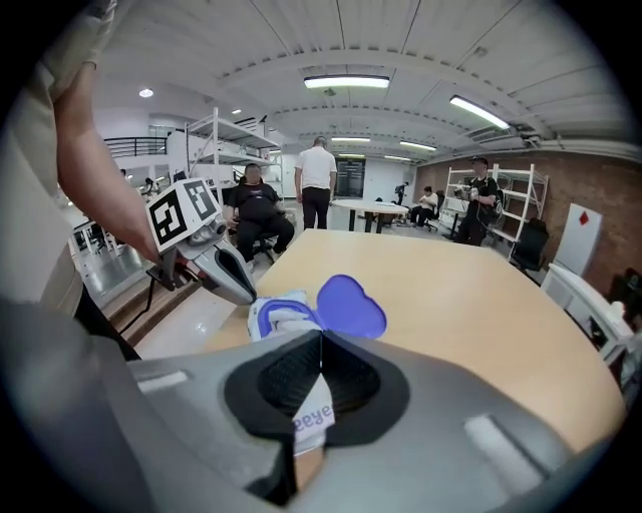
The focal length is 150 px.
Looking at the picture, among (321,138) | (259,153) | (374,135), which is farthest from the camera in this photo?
(374,135)

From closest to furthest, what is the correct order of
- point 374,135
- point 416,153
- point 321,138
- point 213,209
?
1. point 213,209
2. point 321,138
3. point 374,135
4. point 416,153

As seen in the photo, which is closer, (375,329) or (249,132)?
(375,329)

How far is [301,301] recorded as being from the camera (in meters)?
0.22

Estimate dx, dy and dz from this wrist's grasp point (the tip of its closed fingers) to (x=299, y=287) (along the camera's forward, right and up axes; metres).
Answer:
(0.216, -0.042, -0.016)

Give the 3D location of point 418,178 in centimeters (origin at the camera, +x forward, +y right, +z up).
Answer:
(574.9, 442.6, 350.7)

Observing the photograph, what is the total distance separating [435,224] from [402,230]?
2.06 metres

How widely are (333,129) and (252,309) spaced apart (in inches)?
229.14

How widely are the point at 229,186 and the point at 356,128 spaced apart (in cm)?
450.5

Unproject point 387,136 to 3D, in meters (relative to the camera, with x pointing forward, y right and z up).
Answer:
(4.209, 2.301, 4.156)

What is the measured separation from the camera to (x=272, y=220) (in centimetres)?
184.0

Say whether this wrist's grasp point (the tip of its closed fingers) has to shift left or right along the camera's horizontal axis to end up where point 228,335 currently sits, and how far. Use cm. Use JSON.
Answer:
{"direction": "left", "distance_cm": 14.0}

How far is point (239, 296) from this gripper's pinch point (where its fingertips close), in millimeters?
149

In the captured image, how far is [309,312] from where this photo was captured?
190mm

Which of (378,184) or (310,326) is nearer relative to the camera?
(310,326)

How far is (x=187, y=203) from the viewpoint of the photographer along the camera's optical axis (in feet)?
0.45

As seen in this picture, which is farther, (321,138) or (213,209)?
(321,138)

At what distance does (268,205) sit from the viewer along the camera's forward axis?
1.79 metres

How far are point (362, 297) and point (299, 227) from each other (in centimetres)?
345.9

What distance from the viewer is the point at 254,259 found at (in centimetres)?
207.7

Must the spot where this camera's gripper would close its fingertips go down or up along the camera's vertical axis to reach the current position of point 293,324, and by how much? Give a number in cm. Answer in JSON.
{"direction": "down", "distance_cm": 2.9}

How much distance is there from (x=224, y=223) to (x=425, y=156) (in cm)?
782.2

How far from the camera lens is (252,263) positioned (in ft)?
6.02

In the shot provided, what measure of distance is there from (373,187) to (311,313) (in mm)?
6360

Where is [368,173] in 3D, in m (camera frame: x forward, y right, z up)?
(5.396, 1.853, 3.238)

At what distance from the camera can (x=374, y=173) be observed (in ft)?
17.70

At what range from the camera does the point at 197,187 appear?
159 millimetres
